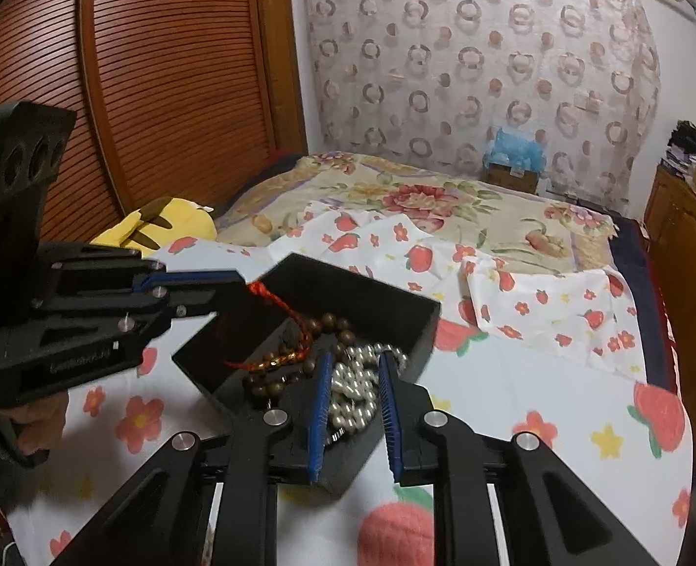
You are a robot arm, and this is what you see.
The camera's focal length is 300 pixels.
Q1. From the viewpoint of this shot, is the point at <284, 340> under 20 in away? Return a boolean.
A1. true

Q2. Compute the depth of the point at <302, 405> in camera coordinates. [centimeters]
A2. 8.9 cm

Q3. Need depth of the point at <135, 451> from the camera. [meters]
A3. 0.166 m

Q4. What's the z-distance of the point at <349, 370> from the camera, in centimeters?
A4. 19.8 cm

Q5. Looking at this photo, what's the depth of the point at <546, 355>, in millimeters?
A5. 202 mm

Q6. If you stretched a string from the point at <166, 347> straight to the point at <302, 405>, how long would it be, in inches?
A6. 9.0 in

